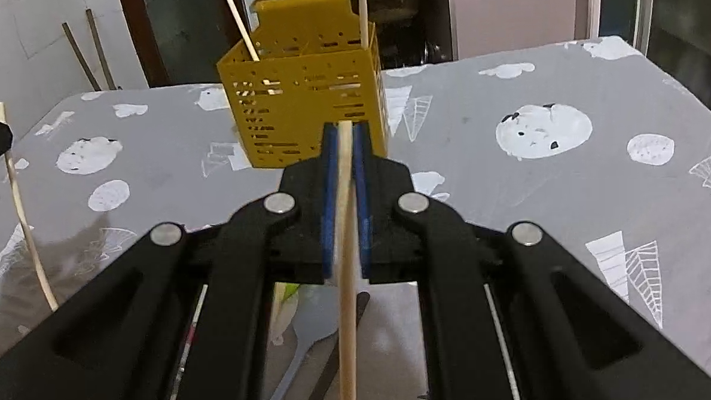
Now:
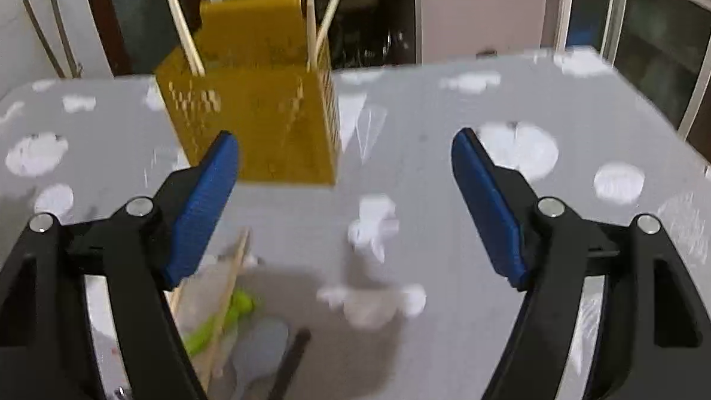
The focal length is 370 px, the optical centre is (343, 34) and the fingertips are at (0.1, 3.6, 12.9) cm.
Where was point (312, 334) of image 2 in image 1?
[370, 296]
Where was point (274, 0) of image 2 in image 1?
out of view
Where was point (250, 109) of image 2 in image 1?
[308, 95]
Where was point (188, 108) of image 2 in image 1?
[249, 98]
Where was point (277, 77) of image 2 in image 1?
[332, 63]
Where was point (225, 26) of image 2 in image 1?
[280, 21]
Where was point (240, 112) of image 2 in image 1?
[299, 98]
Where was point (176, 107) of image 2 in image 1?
[237, 99]
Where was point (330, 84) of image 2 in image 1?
[380, 71]
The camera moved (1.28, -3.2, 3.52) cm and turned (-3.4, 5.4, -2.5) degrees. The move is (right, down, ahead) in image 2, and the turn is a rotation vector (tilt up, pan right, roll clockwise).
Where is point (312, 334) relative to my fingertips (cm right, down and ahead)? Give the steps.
Match in image 1: (370, 296)
Lens distortion: too large to triangulate
Estimated depth ≈ 19.3 cm
Right of the camera ≈ -2.2 cm
Down from the camera ≈ 20.8 cm
Offset = (right, down, depth) - fingertips = (-2.2, 20.8, 19.3) - (0.1, 3.6, 12.9) = (-2.3, 17.2, 6.4) cm
Between the fingers? no
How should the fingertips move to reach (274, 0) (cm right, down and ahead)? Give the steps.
Match in image 1: out of view, so can't triangulate
Estimated depth ≈ 34.9 cm
Right of the camera = (x - centre x) × depth / focal length = (274 - 343) × 34.9 / 370 = -6.5 cm
Down from the camera = (y - centre y) × depth / focal length = (0 - 34) × 34.9 / 370 = -3.2 cm
Offset = (right, down, depth) - fingertips = (-6.5, -3.2, 34.9) - (0.1, 3.6, 12.9) = (-6.6, -6.8, 22.0) cm
Between the fingers? no
